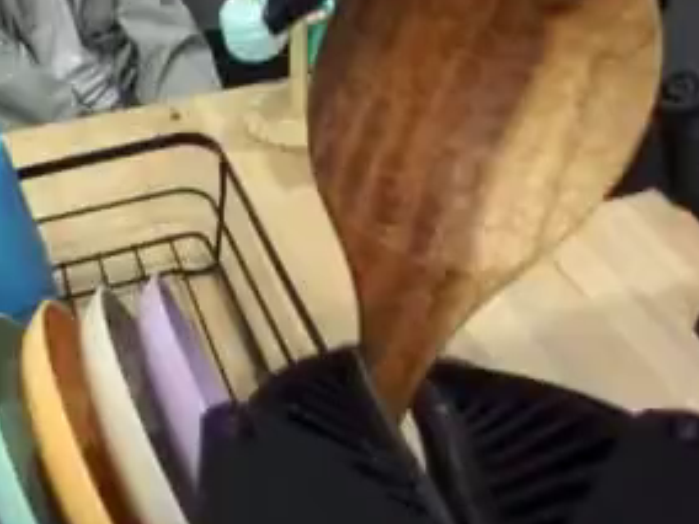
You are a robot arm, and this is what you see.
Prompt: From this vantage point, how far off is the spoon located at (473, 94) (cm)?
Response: around 18.2 cm

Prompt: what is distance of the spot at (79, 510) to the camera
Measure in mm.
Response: around 336 mm

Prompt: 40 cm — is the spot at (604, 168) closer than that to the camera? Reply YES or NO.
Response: YES

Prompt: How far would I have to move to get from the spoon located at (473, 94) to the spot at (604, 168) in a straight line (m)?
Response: around 0.028 m

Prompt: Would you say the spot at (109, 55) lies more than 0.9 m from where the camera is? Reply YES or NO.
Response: YES

